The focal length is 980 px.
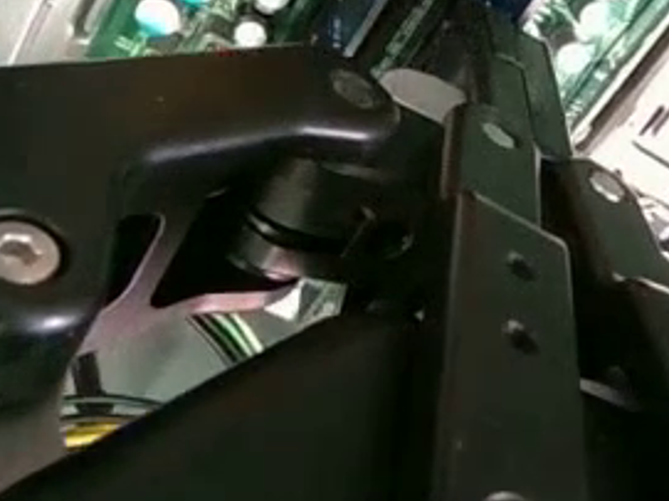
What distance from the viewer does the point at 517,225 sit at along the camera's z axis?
10.1 centimetres

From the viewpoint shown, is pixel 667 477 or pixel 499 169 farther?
pixel 499 169

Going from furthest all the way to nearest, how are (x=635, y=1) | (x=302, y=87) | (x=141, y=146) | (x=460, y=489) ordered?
(x=635, y=1) → (x=302, y=87) → (x=141, y=146) → (x=460, y=489)

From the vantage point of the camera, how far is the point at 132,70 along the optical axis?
0.10 meters

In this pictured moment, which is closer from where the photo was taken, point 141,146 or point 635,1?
point 141,146

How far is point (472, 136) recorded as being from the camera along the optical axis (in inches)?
4.59

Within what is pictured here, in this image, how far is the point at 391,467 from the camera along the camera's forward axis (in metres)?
0.08

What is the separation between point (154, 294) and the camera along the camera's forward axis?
11.1 centimetres

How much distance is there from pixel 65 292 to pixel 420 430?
0.093 feet

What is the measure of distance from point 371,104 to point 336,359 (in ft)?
0.14

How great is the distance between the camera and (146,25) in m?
0.18

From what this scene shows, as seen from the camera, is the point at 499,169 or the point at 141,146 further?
the point at 499,169

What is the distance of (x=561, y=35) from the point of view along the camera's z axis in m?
0.18

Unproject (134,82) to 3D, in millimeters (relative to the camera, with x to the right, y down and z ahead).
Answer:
(-20, -17, 100)

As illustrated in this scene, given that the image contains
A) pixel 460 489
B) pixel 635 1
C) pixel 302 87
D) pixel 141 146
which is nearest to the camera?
pixel 460 489

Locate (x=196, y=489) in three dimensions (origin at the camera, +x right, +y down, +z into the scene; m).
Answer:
(-0.009, 0.016, 0.069)

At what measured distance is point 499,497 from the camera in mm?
70

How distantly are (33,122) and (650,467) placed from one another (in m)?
0.06

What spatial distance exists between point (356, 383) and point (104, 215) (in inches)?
0.99

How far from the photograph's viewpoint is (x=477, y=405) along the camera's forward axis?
0.250ft

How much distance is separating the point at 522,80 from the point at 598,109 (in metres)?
0.05

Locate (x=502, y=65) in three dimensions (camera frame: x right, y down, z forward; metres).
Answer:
(0.026, -0.028, 0.147)

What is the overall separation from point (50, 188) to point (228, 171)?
0.083 feet
